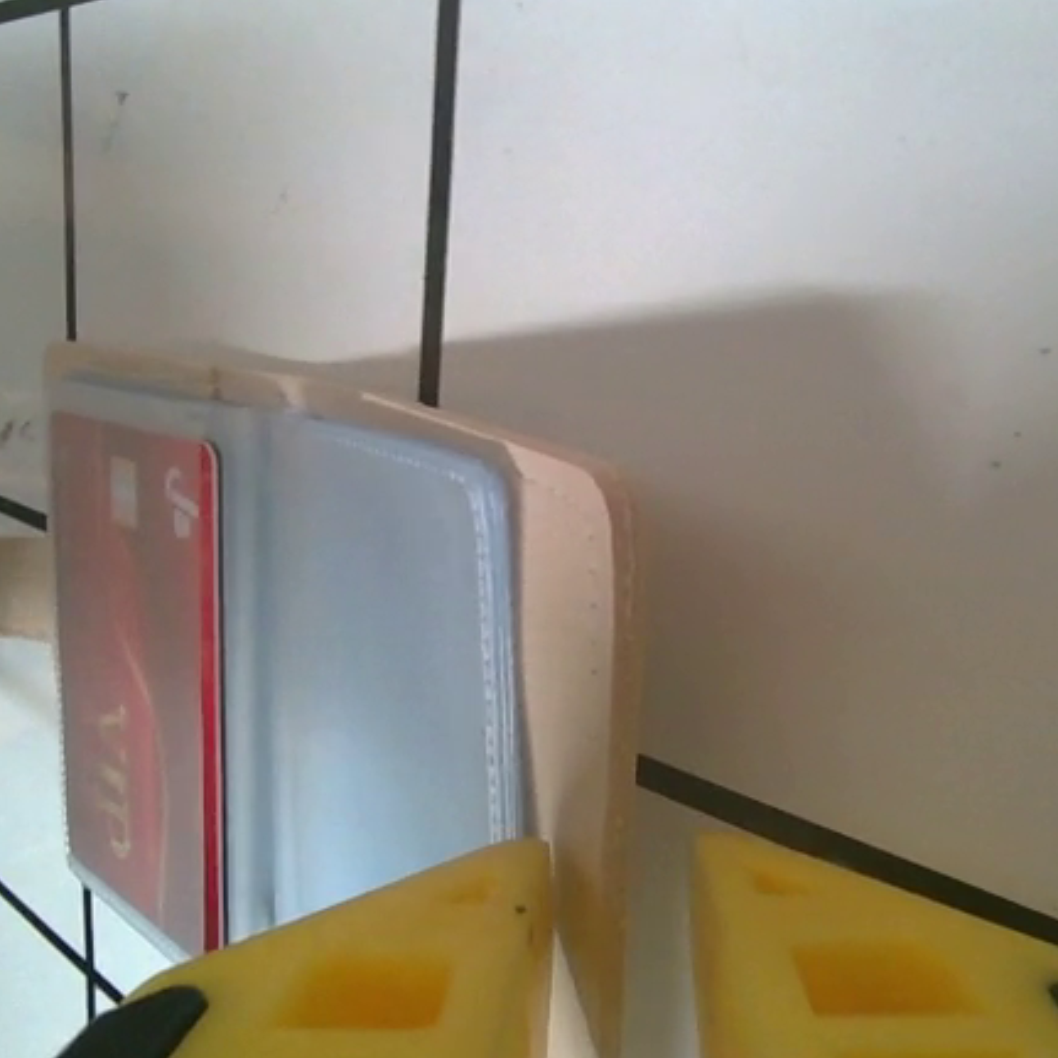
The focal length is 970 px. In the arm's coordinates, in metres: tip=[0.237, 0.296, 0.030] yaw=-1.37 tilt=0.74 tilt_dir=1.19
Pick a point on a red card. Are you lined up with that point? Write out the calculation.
Red card: pixel (136, 666)
Going straight down, the gripper lands at: (653, 867)
Error right in the image ≈ -0.101 m
Error up in the image ≈ 0.008 m
Image right, in the arm's axes = (cos(yaw), sin(yaw)) = (cos(-1.37), sin(-1.37)) = (0.199, -0.980)
Image up, in the arm's axes = (-sin(yaw), cos(yaw)) = (0.980, 0.199)
Move = error right * image right + error up * image up = -0.101 * (0.199, -0.980) + 0.008 * (0.980, 0.199) = (-0.012, 0.101) m
Target = tip + move = (0.237, 0.296) + (-0.012, 0.101) = (0.225, 0.397) m
Distance to move = sqrt((-0.012)^2 + 0.101^2) = 0.102 m
Lined up (within 0.02 m)? 0.102 >= 0.02, so no
